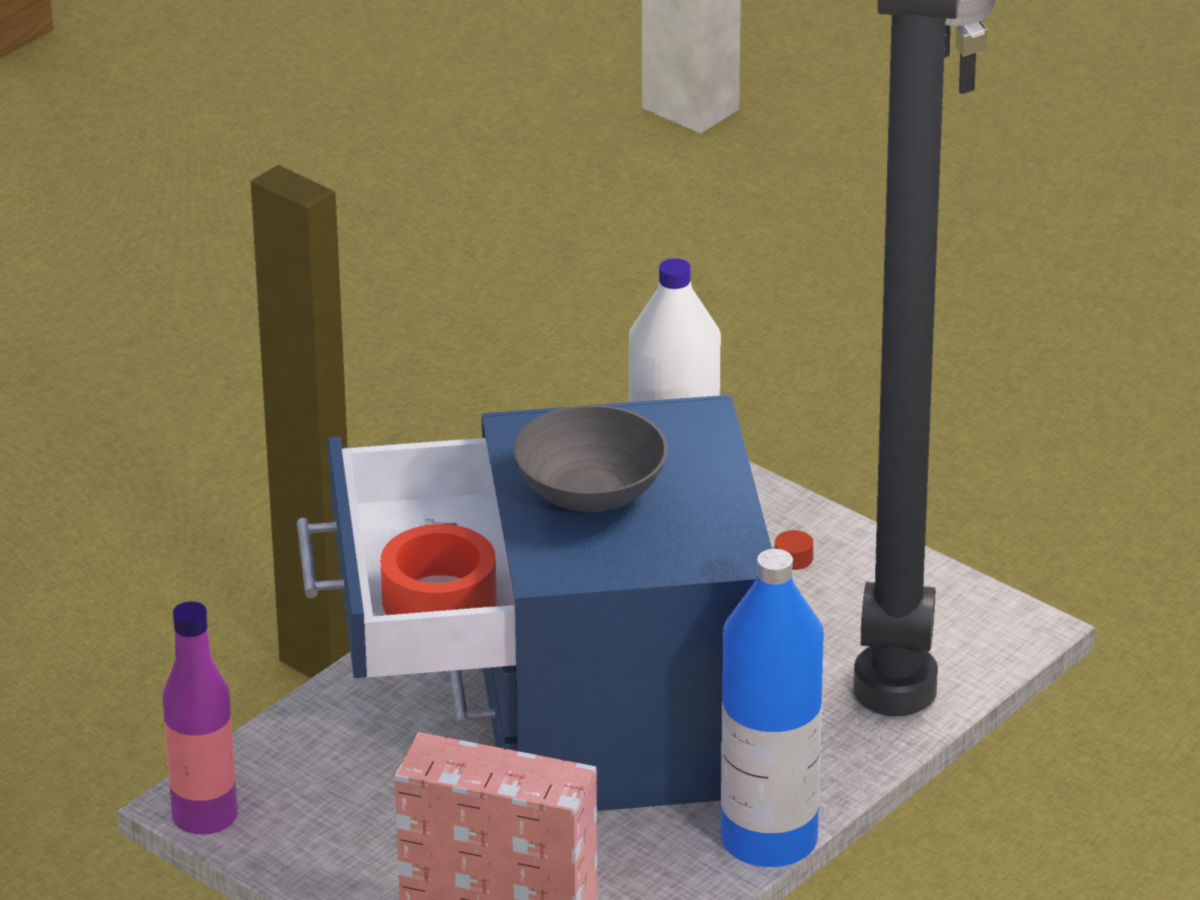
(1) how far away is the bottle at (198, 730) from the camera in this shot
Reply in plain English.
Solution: Looks like 3.94 m.
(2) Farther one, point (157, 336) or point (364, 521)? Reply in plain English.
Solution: Probably point (157, 336).
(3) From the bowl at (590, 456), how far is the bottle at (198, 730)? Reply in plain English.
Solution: About 0.44 m apart.
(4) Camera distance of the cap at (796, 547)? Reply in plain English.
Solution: Its depth is about 4.33 m.
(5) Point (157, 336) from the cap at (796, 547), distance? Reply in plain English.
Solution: 2.08 m or so.
